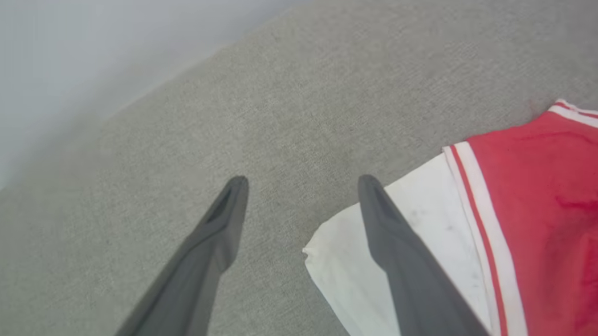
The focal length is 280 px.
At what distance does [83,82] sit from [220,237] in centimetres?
47.5

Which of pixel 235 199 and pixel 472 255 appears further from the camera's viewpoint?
pixel 472 255

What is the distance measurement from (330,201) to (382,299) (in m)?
0.08

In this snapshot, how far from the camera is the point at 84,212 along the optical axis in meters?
0.25

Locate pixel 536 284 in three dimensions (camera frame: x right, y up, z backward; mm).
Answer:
(150, -74, -164)

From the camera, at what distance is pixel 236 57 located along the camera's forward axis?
11.38 inches

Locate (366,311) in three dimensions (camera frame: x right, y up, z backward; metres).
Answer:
(0.045, -0.097, -0.185)

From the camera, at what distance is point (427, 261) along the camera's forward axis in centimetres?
6.7

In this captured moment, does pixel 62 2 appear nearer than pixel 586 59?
No

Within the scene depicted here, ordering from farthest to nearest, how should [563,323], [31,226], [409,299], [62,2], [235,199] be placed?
[62,2]
[31,226]
[563,323]
[235,199]
[409,299]

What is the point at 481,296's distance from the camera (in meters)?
0.17

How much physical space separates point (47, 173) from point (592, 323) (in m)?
0.46

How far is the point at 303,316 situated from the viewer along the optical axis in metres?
0.19

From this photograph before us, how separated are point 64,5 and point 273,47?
0.26 metres

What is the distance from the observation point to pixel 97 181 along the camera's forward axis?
263 mm

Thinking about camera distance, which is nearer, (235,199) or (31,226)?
(235,199)

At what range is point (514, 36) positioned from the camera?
231 mm

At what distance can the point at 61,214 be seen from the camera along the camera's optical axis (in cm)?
25.8

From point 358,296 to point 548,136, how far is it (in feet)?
0.60

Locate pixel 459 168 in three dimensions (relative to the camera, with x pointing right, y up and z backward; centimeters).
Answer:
(11.9, 0.0, -20.1)

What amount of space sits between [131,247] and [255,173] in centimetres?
11.7

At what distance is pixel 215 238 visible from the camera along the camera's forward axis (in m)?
0.08

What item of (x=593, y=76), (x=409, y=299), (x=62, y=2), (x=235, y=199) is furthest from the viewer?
(x=62, y=2)
